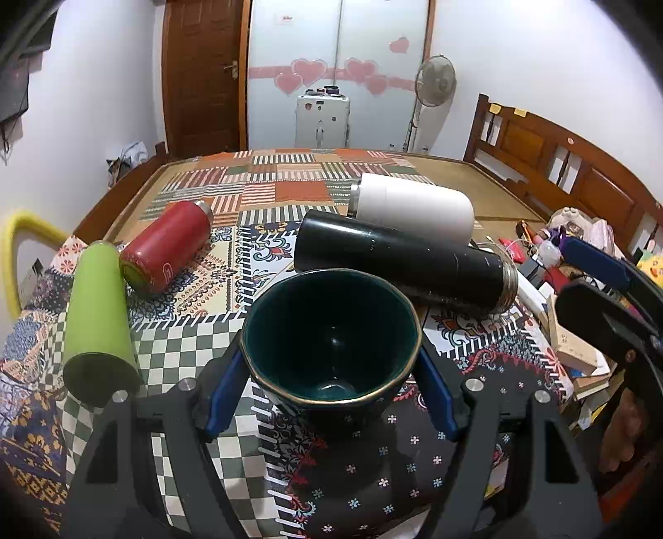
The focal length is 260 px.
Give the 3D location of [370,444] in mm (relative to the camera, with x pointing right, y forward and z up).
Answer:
(25, 132, -112)

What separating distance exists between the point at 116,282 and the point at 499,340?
36.6 cm

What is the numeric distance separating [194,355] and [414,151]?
2335 mm

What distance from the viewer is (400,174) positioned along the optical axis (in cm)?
104.2

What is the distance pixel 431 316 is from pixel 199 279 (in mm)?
234

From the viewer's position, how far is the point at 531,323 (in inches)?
8.47

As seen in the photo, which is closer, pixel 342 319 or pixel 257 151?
pixel 342 319

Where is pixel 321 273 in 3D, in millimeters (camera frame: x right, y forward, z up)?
(-5, 124, -3)

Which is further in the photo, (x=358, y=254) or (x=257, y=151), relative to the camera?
(x=257, y=151)

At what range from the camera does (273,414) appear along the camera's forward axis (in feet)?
0.476

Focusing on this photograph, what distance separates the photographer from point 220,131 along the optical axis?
215.5cm

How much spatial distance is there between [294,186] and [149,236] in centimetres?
69.5

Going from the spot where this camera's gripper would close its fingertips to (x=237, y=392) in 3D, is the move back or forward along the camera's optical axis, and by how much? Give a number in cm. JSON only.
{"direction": "back", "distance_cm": 4.5}

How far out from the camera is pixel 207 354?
0.176 metres

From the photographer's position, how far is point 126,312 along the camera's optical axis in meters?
0.166

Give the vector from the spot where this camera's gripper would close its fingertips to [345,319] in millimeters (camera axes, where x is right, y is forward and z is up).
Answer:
(7, 4, 7)

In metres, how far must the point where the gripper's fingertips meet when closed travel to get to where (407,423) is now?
0.088

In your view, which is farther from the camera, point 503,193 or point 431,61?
point 431,61

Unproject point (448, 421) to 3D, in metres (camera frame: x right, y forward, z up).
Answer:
(0.035, 0.060, -0.046)

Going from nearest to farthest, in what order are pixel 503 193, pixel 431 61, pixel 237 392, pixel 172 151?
pixel 237 392
pixel 503 193
pixel 431 61
pixel 172 151

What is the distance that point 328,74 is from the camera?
158.5cm

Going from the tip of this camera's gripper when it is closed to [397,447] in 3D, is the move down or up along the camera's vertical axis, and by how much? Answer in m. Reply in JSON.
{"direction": "down", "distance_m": 0.081}

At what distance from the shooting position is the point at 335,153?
1.200 m

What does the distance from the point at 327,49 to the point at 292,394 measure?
2.198 metres

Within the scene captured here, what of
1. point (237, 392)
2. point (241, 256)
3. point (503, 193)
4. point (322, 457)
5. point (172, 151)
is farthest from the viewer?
point (172, 151)

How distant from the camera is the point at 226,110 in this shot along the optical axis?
2.031 metres

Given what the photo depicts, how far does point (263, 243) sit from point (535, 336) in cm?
32.9
